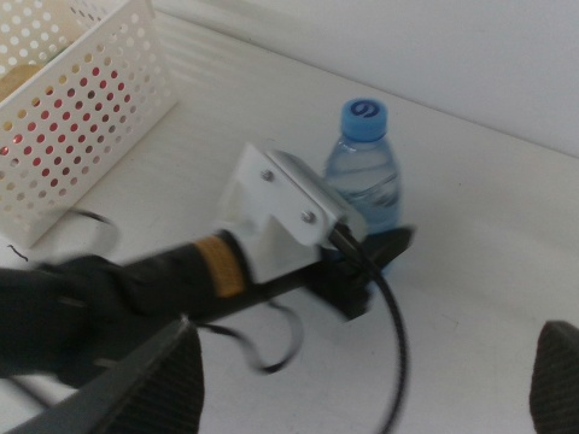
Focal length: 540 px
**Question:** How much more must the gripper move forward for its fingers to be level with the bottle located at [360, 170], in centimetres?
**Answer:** approx. 24.8 centimetres

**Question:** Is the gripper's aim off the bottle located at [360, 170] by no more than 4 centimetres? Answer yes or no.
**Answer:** yes

